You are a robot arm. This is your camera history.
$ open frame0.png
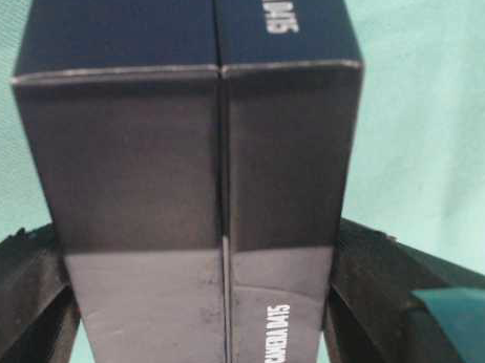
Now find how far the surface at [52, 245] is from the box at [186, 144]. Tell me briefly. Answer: The distance is about 1.7 in.
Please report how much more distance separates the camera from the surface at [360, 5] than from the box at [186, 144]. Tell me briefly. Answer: Approximately 5.0 in.
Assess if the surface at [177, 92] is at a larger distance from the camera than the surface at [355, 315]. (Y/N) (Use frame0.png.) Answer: N
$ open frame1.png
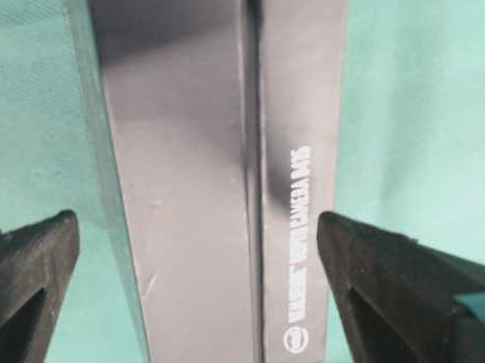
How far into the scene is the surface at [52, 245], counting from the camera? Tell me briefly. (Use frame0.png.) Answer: Around 5.2 in.
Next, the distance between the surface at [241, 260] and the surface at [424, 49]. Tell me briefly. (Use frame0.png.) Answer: roughly 6.1 in
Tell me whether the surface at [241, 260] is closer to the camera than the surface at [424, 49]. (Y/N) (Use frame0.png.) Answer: Y
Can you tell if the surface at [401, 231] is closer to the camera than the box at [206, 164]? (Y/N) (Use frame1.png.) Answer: N
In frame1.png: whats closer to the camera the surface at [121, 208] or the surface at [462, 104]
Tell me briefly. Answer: The surface at [121, 208] is closer.
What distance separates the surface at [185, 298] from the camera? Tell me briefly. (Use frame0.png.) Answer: Roughly 5.3 in from the viewpoint.
